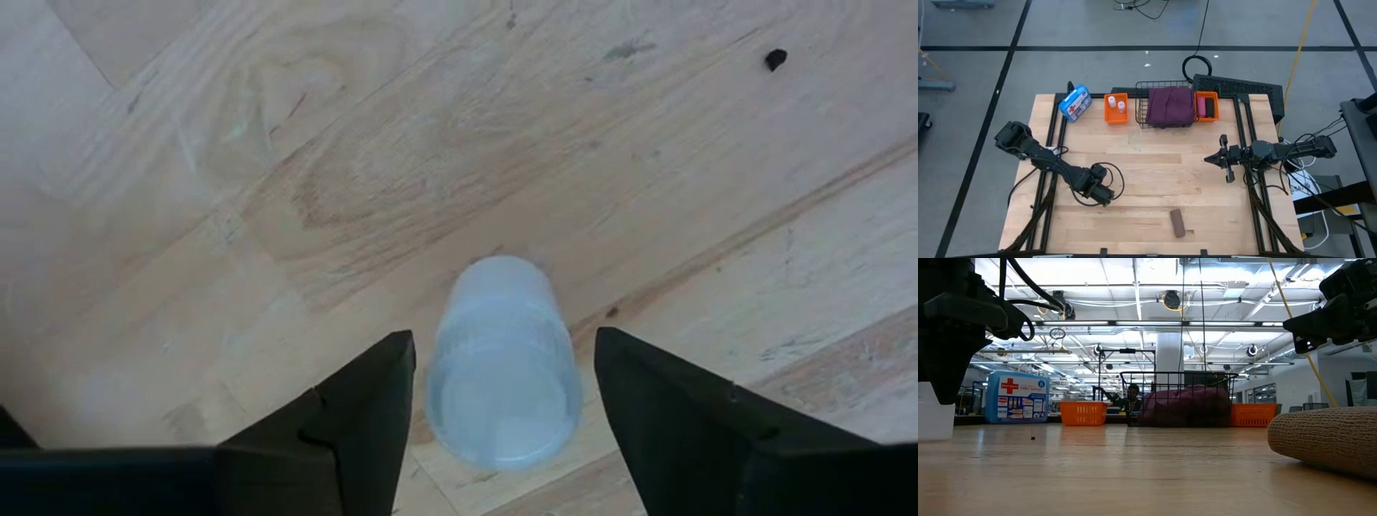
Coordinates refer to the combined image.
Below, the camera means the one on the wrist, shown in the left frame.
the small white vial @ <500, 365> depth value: 9.8 cm
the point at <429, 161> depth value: 14.8 cm
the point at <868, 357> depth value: 14.9 cm
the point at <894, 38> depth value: 12.4 cm
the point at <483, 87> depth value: 14.0 cm
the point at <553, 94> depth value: 13.8 cm
